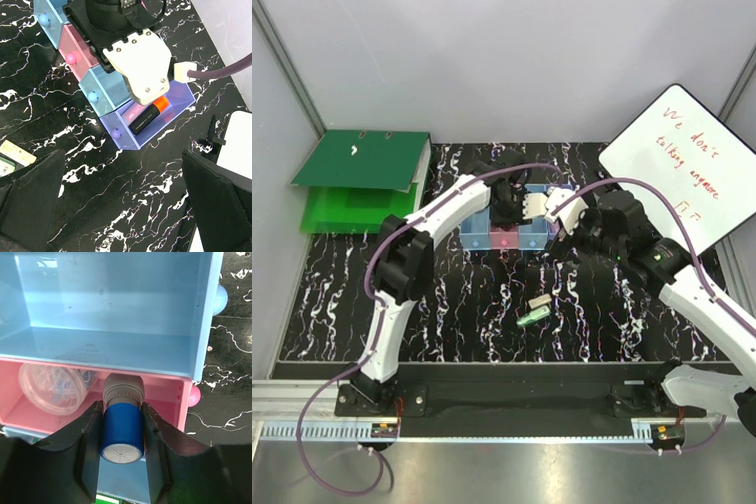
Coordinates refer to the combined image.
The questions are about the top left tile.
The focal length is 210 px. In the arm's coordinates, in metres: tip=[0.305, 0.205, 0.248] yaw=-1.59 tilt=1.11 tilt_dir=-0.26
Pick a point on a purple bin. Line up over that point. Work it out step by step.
Purple bin: pixel (152, 129)
Where the gripper would land: (66, 161)
Gap right in the image ~ 0.160 m
Gap up in the image ~ 0.064 m
Image right, in the arm's axes = (cos(yaw), sin(yaw)) = (cos(-1.59), sin(-1.59)) = (-0.019, -1.000)
Image up, in the arm's axes = (-sin(yaw), cos(yaw)) = (1.000, -0.019)
Move = gap right * image right + gap up * image up = 0.160 * (-0.019, -1.000) + 0.064 * (1.000, -0.019) = (0.061, -0.161) m
Goal = tip + move = (0.305, 0.205) + (0.061, -0.161) = (0.366, 0.044) m
Length of the move = sqrt(0.061**2 + (-0.161)**2) = 0.172 m
Lined up before the move (within 0.02 m)? 0.172 >= 0.02, so no
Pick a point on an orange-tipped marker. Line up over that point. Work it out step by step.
Orange-tipped marker: pixel (147, 116)
Where the gripper would land: (66, 161)
Gap right in the image ~ 0.152 m
Gap up in the image ~ 0.090 m
Image right, in the arm's axes = (cos(yaw), sin(yaw)) = (cos(-1.59), sin(-1.59)) = (-0.019, -1.000)
Image up, in the arm's axes = (-sin(yaw), cos(yaw)) = (1.000, -0.019)
Move = gap right * image right + gap up * image up = 0.152 * (-0.019, -1.000) + 0.090 * (1.000, -0.019) = (0.087, -0.154) m
Goal = tip + move = (0.305, 0.205) + (0.087, -0.154) = (0.392, 0.051) m
Length of the move = sqrt(0.087**2 + (-0.154)**2) = 0.177 m
Lined up before the move (within 0.02 m)? 0.177 >= 0.02, so no
